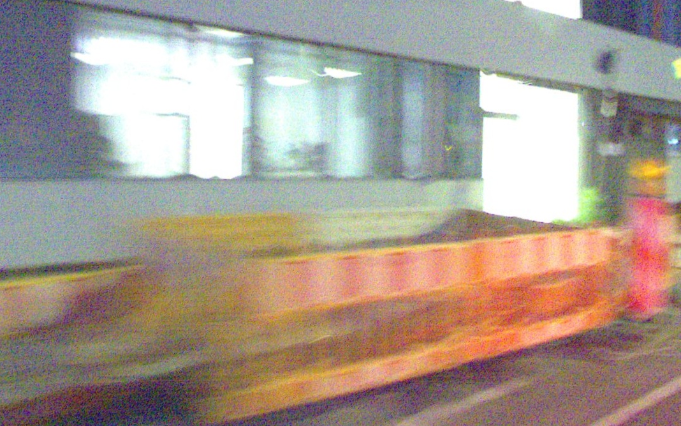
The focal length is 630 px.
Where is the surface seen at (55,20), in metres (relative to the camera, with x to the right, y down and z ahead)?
(-3.80, -2.46, 7.96)

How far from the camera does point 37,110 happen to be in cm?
790

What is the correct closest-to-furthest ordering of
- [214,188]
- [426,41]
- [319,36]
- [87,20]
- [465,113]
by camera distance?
1. [87,20]
2. [214,188]
3. [319,36]
4. [426,41]
5. [465,113]

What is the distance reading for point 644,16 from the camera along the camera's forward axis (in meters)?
18.6

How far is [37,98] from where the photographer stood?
7.88 m

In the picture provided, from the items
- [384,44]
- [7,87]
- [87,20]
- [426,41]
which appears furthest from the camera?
[426,41]

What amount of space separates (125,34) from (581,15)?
39.2 ft

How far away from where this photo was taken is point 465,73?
46.3 ft

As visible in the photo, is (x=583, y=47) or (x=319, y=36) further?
(x=583, y=47)

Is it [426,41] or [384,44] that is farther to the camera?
[426,41]

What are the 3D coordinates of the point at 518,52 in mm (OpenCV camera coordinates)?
(3987, -3525, 14662)

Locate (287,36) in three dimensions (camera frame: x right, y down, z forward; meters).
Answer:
(-0.91, -2.88, 10.54)

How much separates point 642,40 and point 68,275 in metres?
16.9

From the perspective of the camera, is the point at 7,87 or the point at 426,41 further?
the point at 426,41

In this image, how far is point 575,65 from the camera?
16250 mm

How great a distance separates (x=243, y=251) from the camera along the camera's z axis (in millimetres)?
5870

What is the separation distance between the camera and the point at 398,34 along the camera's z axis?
12090 mm

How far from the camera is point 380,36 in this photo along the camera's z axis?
11.8m

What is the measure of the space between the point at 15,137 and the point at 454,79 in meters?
9.27

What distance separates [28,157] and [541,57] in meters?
11.8

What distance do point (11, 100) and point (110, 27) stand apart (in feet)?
6.00

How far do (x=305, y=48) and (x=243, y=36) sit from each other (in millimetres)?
1414

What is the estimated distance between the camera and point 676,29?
67.1ft
